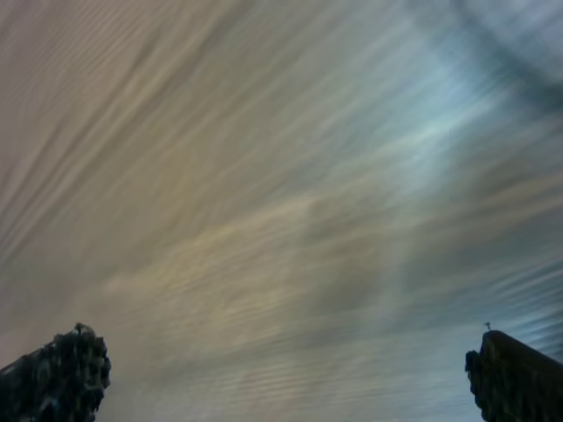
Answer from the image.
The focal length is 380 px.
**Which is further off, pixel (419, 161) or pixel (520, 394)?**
Pixel (419, 161).

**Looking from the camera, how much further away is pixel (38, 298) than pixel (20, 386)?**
10.2 inches.

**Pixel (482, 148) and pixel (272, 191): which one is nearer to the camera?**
Pixel (482, 148).

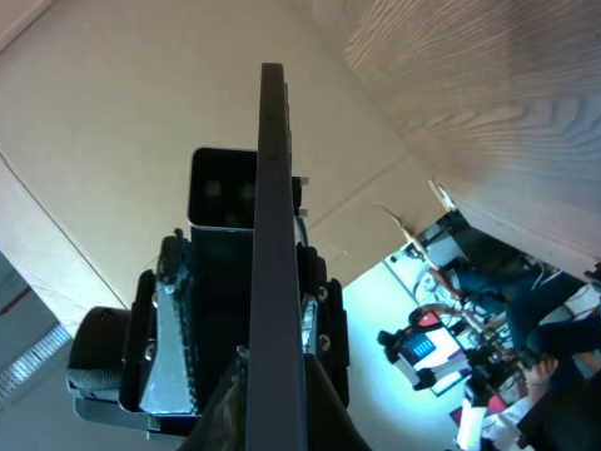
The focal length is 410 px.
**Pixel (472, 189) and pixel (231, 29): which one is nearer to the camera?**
Pixel (472, 189).

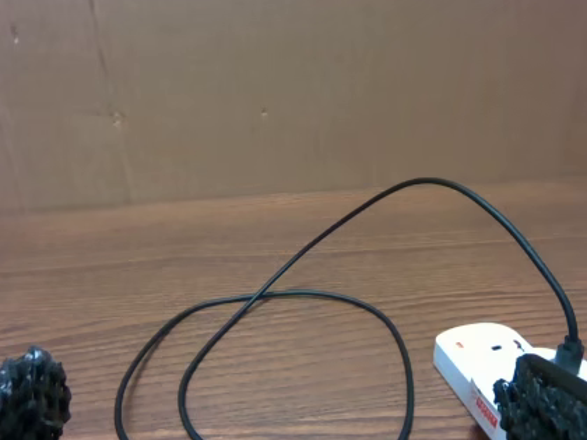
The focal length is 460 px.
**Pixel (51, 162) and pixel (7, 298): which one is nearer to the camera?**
Pixel (7, 298).

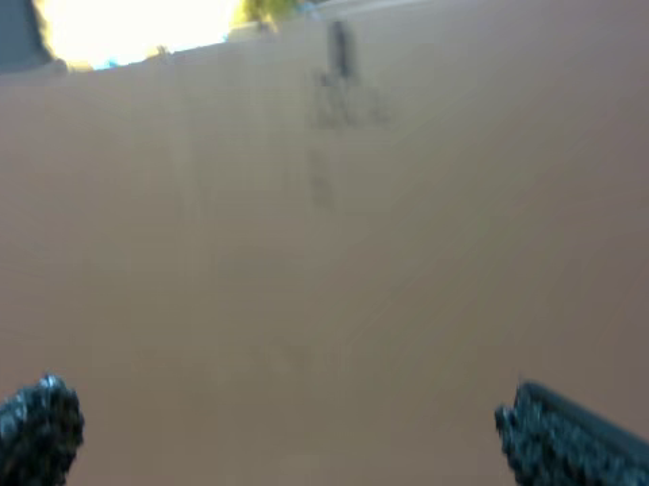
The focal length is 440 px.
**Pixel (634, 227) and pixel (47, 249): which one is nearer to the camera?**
Pixel (634, 227).

